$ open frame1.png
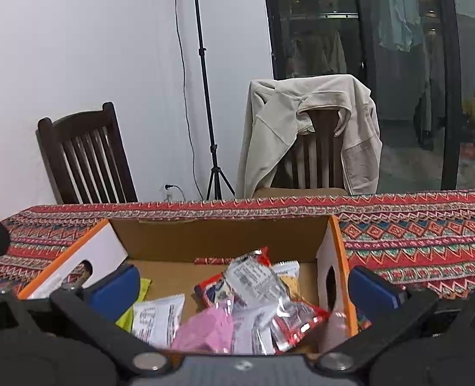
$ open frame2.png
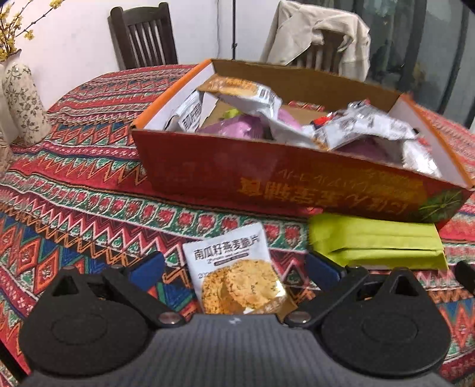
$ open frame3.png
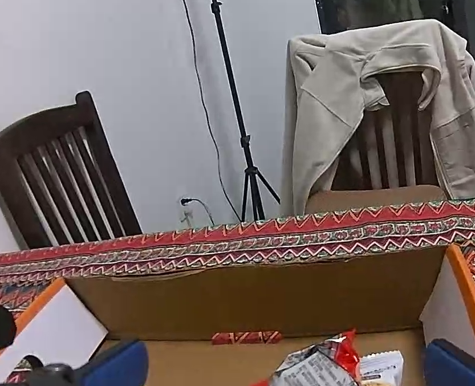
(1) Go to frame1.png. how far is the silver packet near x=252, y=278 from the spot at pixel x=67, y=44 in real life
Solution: Approximately 40.6 inches.
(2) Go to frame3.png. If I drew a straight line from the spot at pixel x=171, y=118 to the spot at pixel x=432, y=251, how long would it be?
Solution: Best guess: 53.2 inches.
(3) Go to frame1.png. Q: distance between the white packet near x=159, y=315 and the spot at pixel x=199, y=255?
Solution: 5.3 inches or so.
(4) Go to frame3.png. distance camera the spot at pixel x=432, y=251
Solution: I'd estimate 10.3 inches.
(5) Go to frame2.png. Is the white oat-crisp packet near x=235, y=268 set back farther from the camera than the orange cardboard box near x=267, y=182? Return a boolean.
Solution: false
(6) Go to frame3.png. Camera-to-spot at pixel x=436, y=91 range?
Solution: I'd say 39.0 inches.
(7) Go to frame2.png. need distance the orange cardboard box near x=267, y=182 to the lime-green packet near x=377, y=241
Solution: Somewhere around 3.9 inches.
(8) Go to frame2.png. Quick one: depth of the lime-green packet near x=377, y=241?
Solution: Approximately 5.7 inches.
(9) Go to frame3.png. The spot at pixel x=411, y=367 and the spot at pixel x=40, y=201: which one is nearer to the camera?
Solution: I'd say the spot at pixel x=411, y=367.
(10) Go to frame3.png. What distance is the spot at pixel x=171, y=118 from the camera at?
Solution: It's 59.9 inches away.
